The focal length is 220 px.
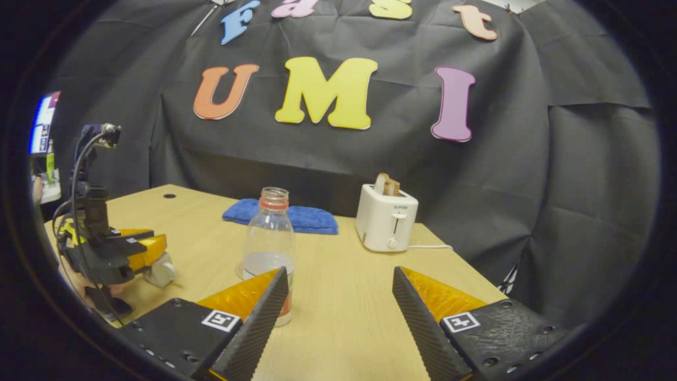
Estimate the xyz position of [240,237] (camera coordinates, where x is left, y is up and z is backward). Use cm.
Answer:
(25.1, -14.1, -48.8)

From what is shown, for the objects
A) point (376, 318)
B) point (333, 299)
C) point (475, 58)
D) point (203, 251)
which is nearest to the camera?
point (376, 318)

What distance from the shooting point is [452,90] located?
57.3 centimetres

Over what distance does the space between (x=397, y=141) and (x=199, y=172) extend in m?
0.88

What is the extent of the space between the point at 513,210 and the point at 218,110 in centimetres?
131.2

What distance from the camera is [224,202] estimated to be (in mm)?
746

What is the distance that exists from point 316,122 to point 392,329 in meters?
0.73

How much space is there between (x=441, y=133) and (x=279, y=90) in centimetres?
64.2

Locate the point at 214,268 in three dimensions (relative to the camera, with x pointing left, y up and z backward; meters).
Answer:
(0.246, -0.179, -0.337)

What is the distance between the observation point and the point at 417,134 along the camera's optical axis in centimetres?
65.3

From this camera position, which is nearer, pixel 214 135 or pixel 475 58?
pixel 475 58

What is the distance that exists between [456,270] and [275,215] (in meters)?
0.47

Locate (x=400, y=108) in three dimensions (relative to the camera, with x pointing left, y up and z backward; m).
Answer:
(-0.213, 0.315, -0.650)

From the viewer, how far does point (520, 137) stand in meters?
0.52

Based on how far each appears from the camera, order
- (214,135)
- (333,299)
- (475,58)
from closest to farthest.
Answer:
(333,299), (475,58), (214,135)

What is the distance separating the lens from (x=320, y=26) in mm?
646

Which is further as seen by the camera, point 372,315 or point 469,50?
point 469,50

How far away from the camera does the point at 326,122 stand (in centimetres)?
71.7

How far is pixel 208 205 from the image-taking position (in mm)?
675

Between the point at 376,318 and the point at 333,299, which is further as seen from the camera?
the point at 333,299

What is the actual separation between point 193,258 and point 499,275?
40.61 inches

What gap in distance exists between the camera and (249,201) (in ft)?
2.32

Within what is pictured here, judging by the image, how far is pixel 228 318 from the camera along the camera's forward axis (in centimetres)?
6.8
